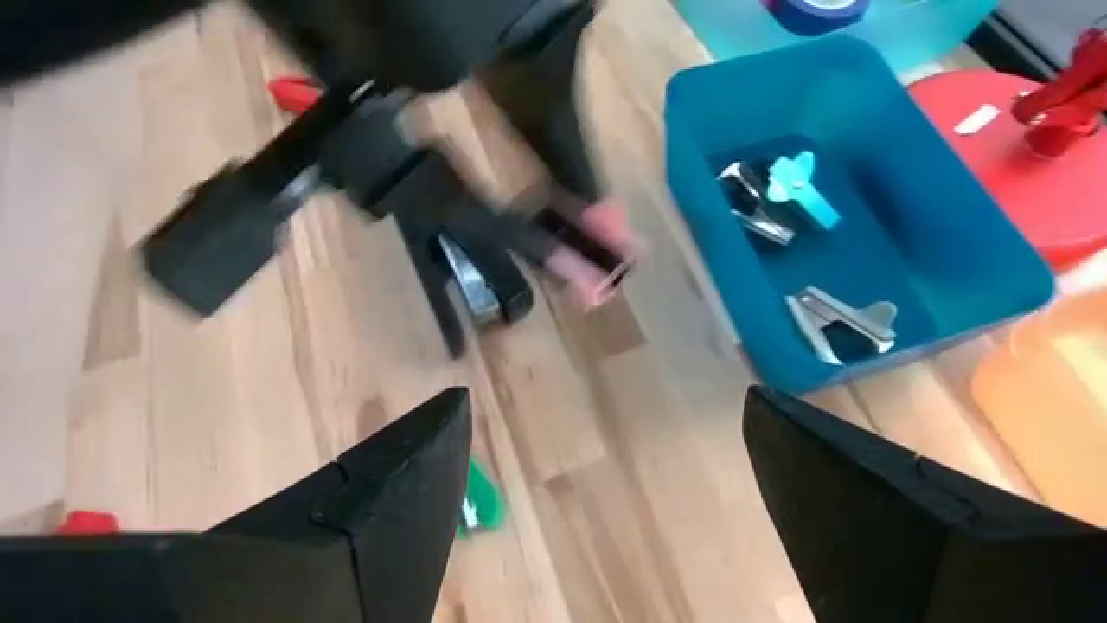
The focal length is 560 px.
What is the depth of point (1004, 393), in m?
0.276
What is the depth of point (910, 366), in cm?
30.2
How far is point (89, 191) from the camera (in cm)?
37.3
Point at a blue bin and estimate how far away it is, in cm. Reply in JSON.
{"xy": [924, 250], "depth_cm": 31.4}
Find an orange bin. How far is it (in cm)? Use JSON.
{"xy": [1040, 381], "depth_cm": 26.8}
